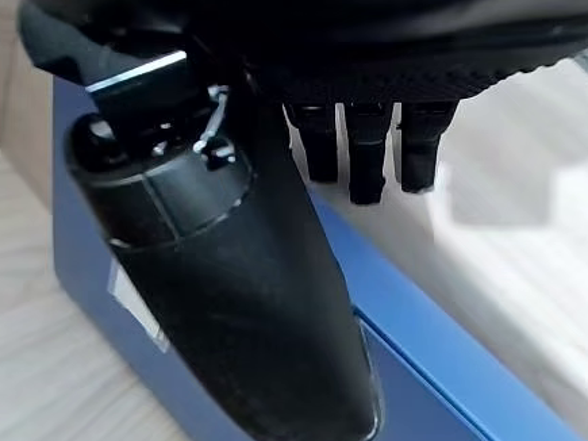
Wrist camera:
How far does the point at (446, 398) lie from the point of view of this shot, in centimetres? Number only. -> 11.9
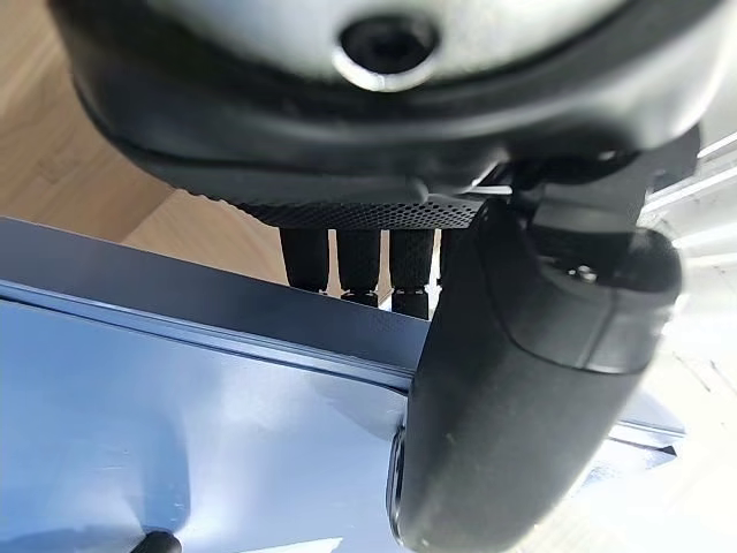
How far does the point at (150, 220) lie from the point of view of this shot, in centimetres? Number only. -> 56.9
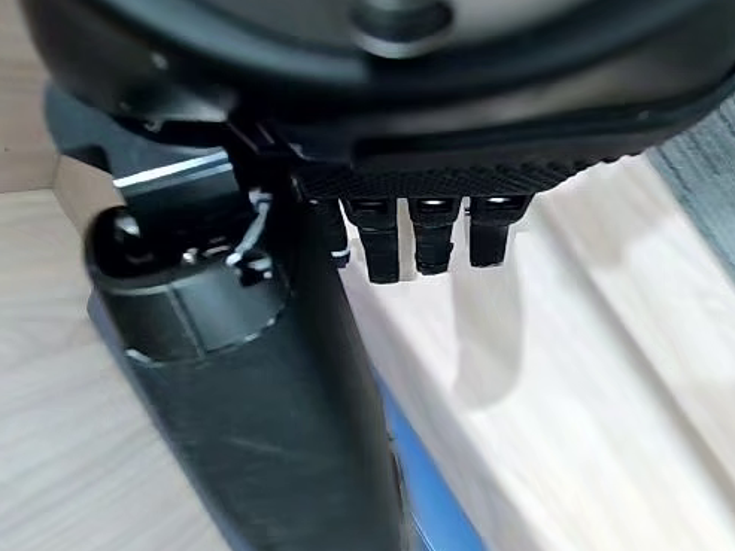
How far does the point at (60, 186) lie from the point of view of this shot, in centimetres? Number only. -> 41.8
